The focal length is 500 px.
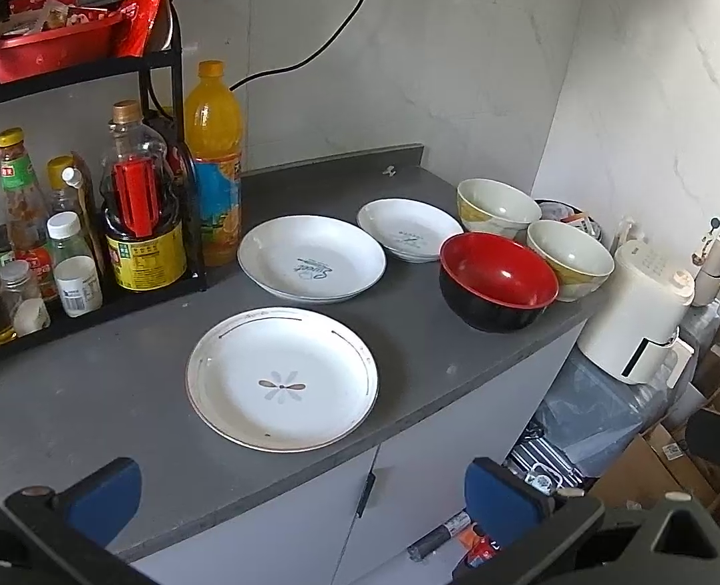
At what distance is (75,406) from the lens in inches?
18.08

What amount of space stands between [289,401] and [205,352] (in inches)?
4.21

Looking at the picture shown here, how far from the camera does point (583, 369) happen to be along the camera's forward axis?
1.017 m

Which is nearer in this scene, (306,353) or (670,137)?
(306,353)

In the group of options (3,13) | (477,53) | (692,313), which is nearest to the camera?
(3,13)

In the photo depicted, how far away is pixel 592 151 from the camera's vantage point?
4.138 ft

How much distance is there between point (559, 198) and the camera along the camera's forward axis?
4.608 ft

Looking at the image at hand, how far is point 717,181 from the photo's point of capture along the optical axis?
0.982 metres

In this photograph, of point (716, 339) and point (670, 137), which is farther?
point (716, 339)

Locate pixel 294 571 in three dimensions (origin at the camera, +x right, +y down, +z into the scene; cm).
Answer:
(-9.3, 42.3, 66.5)

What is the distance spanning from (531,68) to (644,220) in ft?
1.635

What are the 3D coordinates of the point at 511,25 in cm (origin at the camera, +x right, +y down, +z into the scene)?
(36.7, -62.9, 100.6)

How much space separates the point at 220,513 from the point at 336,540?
33.9 centimetres

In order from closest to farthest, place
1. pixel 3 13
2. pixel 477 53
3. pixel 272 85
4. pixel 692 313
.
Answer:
pixel 3 13 → pixel 272 85 → pixel 477 53 → pixel 692 313

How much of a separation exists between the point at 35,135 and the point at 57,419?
15.51 inches

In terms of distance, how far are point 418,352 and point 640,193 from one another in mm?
967

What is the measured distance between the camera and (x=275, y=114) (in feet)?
2.615

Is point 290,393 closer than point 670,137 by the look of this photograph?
Yes

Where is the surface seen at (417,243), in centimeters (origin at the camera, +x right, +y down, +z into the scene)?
(9.2, -7.9, 79.3)

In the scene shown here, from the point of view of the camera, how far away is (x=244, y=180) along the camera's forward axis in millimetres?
820

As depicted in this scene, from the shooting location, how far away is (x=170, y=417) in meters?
0.474

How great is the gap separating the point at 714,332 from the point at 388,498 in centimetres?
126.8

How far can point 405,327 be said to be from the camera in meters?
0.638
